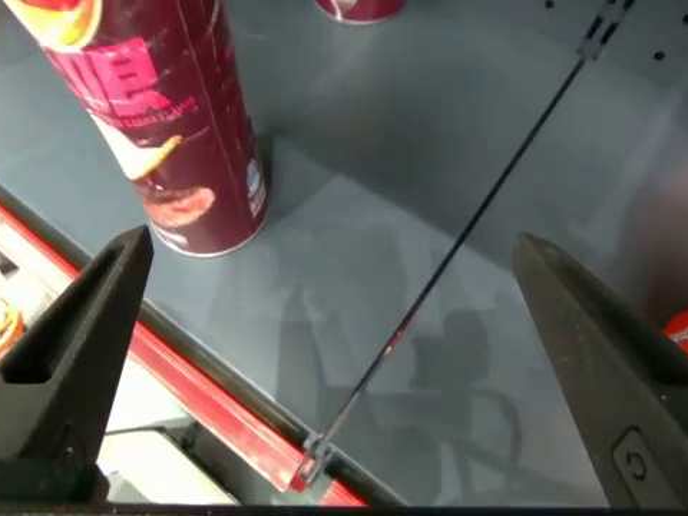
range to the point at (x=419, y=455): 22.4 centimetres
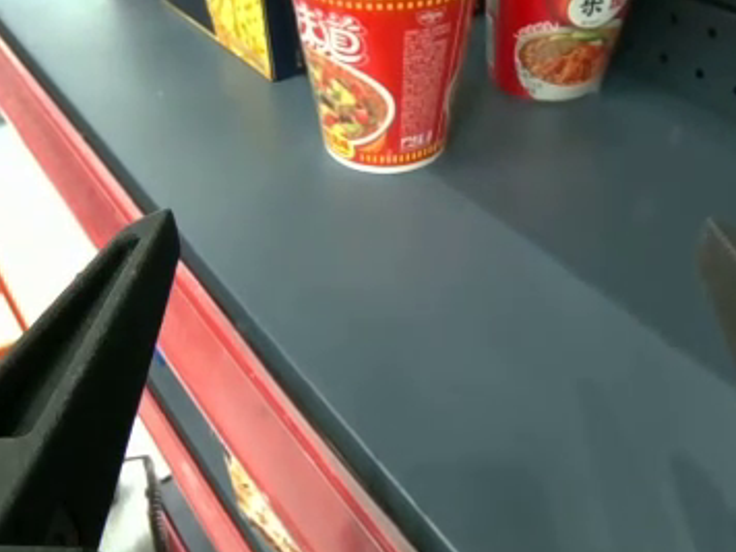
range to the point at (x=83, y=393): 8.5 centimetres
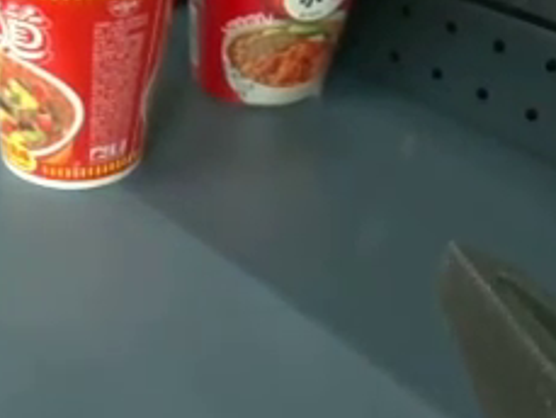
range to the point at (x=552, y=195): 39.6 centimetres
